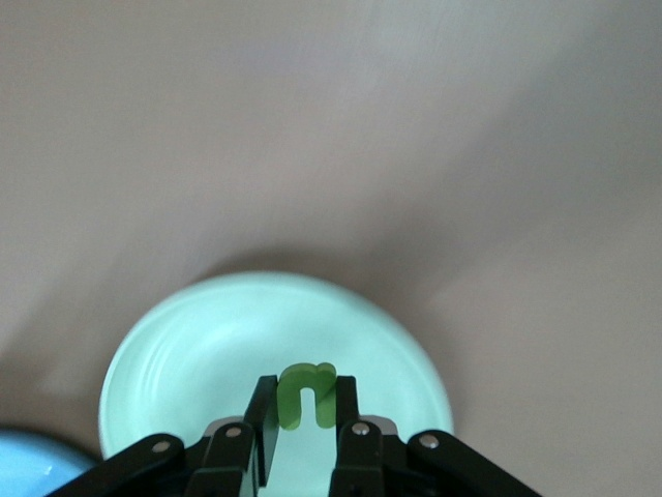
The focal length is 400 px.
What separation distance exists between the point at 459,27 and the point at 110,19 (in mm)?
175

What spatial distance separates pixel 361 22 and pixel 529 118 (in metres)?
0.10

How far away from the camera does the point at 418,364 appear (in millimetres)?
212

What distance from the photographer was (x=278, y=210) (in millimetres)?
219

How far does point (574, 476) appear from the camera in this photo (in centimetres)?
24.7

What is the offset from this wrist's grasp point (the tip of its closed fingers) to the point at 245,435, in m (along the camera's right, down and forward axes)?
(-0.014, -0.007, -0.049)

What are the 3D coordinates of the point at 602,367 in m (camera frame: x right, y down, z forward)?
(0.155, 0.067, 0.229)

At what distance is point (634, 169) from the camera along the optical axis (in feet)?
0.66

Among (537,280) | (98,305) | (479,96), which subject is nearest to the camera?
(479,96)

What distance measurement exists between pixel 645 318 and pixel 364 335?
0.16 m

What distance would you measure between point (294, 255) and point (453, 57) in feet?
0.43

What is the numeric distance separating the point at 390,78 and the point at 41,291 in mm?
237

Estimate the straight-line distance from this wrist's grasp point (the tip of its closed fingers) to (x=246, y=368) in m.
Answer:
0.09

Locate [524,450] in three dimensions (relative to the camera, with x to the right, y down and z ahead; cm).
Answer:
(11.8, 12.4, 24.5)

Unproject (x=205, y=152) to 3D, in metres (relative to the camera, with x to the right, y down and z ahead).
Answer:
(-0.069, -0.052, 0.214)

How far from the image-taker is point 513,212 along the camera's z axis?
0.693ft

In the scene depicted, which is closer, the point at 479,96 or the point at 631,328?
the point at 479,96

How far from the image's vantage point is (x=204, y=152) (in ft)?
0.70

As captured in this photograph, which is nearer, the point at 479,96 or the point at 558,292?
the point at 479,96

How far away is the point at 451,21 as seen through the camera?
0.19m

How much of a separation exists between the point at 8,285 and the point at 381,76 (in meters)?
0.25

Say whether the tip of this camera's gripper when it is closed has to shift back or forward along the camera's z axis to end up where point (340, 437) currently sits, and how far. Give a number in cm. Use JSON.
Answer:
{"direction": "back", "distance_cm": 5.0}

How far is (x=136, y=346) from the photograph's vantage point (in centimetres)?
21.9

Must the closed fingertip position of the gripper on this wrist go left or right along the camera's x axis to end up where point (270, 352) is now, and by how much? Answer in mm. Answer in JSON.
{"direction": "left", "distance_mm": 26}

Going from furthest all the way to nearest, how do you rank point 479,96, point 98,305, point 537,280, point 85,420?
point 85,420 > point 98,305 > point 537,280 > point 479,96

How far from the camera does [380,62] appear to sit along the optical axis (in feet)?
0.65

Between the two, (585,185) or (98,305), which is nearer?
(585,185)
